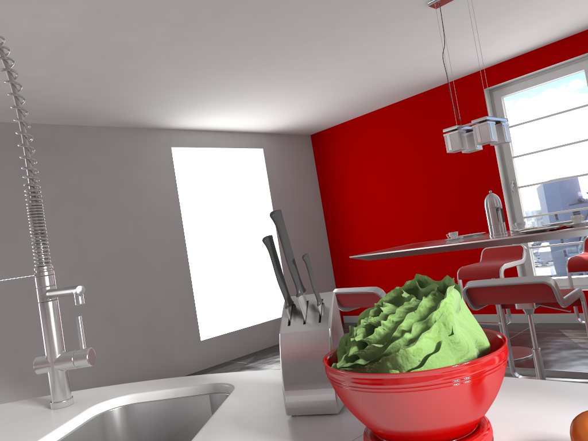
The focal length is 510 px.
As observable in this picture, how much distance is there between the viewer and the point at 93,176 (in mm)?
4882

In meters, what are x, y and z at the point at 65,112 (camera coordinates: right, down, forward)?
(-1.99, -0.94, 4.42)

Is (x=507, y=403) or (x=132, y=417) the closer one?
(x=507, y=403)

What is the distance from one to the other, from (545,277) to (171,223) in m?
4.02

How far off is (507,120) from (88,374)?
4.03 meters

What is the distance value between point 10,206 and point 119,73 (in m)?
1.61

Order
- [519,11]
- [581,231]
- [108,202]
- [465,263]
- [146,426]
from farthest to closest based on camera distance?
1. [465,263]
2. [108,202]
3. [519,11]
4. [581,231]
5. [146,426]

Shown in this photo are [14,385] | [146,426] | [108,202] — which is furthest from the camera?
[108,202]

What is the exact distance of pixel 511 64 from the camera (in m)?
4.99

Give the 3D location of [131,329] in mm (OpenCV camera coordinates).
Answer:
(-1571, 1050, 4915)

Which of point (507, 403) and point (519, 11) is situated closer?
point (507, 403)

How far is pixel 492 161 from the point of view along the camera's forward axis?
5.21 m

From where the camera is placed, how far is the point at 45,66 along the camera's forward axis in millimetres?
3431

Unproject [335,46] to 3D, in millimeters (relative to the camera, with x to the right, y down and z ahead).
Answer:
(317, -1339, 3926)

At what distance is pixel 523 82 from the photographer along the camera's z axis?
198 inches

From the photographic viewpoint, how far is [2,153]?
4.37 metres

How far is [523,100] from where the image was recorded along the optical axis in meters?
5.05

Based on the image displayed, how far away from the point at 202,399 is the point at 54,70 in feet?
10.3

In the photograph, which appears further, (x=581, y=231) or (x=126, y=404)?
(x=581, y=231)

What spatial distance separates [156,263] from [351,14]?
311 centimetres

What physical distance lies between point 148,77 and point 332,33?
1.45 meters

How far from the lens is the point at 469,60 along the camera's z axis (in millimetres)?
4815

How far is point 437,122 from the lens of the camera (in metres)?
5.62
